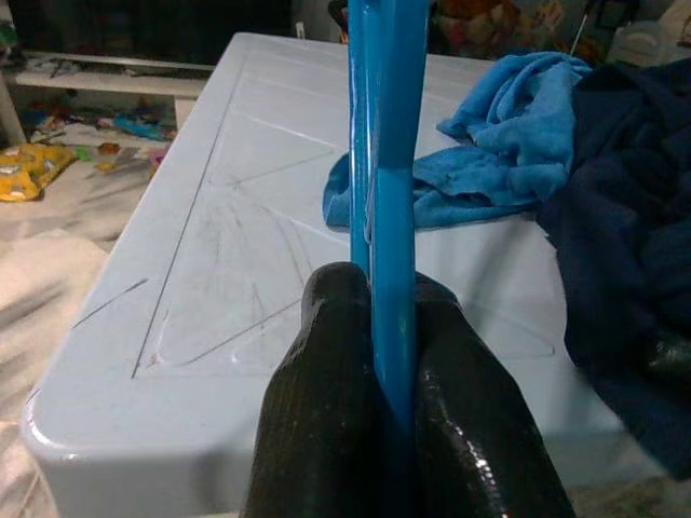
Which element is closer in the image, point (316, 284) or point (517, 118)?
point (316, 284)

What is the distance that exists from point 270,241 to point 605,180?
0.178m

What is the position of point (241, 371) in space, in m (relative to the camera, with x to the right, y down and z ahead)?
(-0.039, 0.042, 0.160)

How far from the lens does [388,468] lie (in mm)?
62

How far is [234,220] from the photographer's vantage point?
246mm

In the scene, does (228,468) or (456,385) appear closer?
(456,385)

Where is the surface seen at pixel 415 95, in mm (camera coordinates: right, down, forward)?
(10, -26, 68)

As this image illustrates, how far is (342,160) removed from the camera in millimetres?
286

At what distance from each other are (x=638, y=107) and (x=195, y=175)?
274 mm

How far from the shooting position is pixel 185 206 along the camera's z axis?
0.827ft

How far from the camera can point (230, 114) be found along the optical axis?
15.64 inches

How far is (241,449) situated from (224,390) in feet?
0.078

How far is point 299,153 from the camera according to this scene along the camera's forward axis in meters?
0.338

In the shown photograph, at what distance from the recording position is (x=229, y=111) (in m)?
0.406

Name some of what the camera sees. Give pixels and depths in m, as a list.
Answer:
- bar (393, 216): 0.069 m

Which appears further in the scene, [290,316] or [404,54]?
[290,316]

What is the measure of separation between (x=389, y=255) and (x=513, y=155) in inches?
10.34

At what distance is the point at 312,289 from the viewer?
3.36 inches
